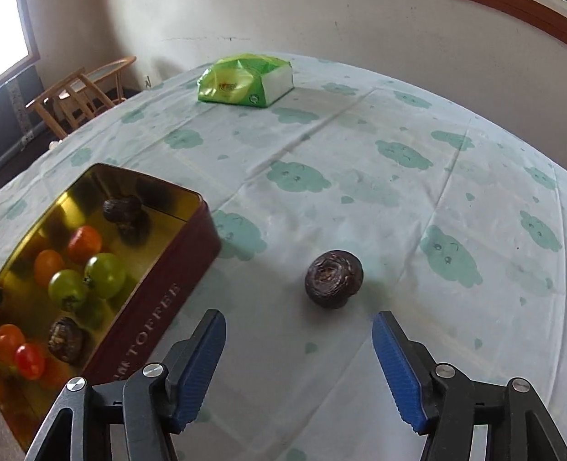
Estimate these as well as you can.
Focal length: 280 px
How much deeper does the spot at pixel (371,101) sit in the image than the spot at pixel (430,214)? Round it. 16 cm
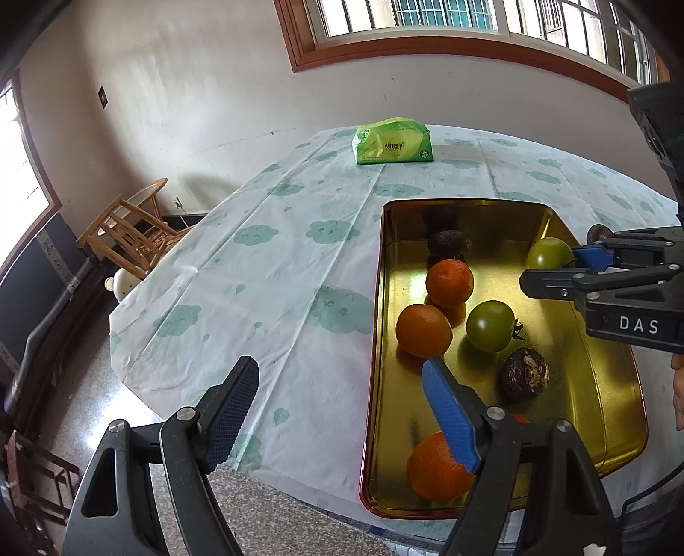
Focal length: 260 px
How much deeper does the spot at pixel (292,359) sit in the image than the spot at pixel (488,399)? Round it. 5 cm
